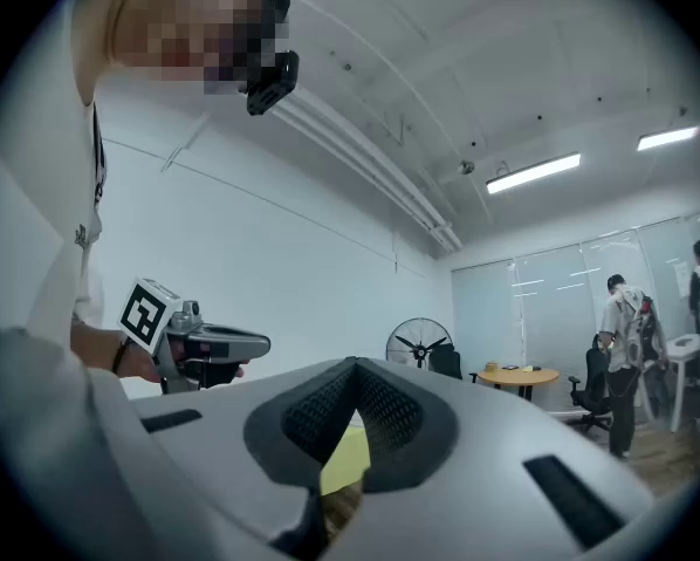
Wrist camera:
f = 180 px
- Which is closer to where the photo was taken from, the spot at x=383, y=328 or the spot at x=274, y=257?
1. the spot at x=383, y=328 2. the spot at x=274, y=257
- 2
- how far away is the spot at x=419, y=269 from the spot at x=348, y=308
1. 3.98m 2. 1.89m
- 2
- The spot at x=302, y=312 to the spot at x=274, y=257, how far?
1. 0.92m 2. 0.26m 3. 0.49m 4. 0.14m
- 3
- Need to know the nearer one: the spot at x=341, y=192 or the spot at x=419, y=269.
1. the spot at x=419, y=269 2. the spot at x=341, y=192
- 2
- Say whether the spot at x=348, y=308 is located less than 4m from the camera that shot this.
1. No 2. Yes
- 2
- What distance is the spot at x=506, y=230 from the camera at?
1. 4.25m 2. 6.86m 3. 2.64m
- 3
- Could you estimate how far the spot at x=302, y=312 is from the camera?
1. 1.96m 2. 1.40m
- 2
